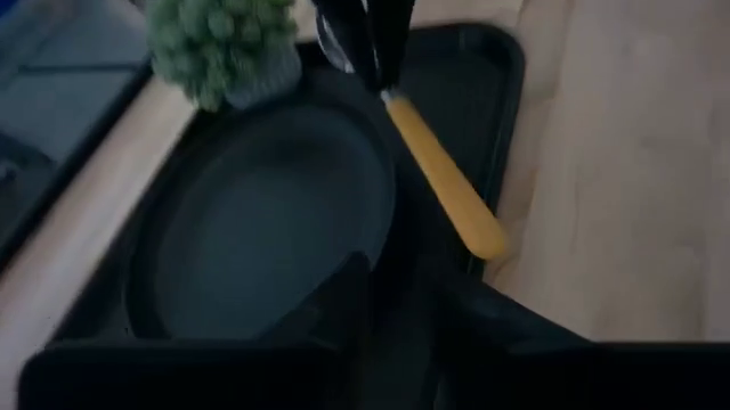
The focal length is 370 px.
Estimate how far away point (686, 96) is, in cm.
27.5
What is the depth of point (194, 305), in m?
0.312
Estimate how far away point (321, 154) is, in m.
0.360
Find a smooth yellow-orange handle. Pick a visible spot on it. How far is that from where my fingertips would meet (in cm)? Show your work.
Where the fingertips would meet: at (402, 273), depth ≈ 11.0 cm
Smooth yellow-orange handle: at (472, 218), depth ≈ 17.7 cm
Forward = object depth - fingertip depth = 17.7 - 11.0 = 6.7 cm
Right of the fingertips ≈ 4.0 cm
Down from the fingertips ≈ -1.5 cm
Straight-line distance = sqrt(forward^2 + right^2 + down^2) = sqrt(6.7^2 + 4.0^2 + (-1.5)^2) = 7.9 cm
